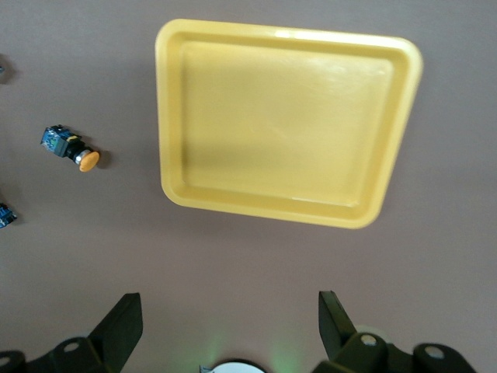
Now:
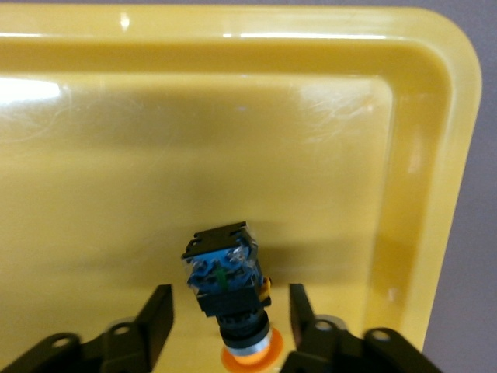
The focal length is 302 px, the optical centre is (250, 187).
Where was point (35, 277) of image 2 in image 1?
[231, 133]
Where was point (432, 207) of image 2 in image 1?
[401, 112]
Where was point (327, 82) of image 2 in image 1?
[368, 59]
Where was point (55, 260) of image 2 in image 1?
[241, 126]
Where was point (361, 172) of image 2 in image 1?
[377, 98]
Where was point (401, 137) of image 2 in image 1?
[394, 84]
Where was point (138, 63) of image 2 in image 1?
[297, 46]
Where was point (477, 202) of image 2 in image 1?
[425, 116]
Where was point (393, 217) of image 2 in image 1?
[387, 118]
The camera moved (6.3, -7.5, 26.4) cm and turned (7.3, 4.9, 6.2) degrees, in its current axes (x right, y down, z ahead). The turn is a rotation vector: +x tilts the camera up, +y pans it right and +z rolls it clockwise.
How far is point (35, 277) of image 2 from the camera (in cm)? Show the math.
Match in image 1: (231, 133)
Lens distortion: small
Without the rotation = (231, 133) rotated by (-7.3, -4.9, -6.2) degrees = (202, 175)
Parallax in x = 202 − 35 = 167 px
Pixels from centre = 202 − 250 = -48 px
Depth = (focal length × move right − pixels from centre × move ahead) / parallax = (302 × 6.3 − (-48) × 26.4) / 167 = (1902.6 − (-1267.2)) / 167 = 3169.8 / 167 = 19.0 cm
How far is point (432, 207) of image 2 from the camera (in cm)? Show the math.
Match in image 1: (401, 112)
Lens distortion: small
Without the rotation = (401, 112) rotated by (-7.3, -4.9, -6.2) degrees = (360, 140)
Parallax in x = 360 − 432 = -72 px
Pixels from centre = 360 − 250 = 110 px
Depth = (focal length × move right − pixels from centre × move ahead) / parallax = (302 × 6.3 − 110 × 26.4) / (-72) = (1902.6 − 2904) / (-72) = -1001.4 / (-72) = 13.9 cm
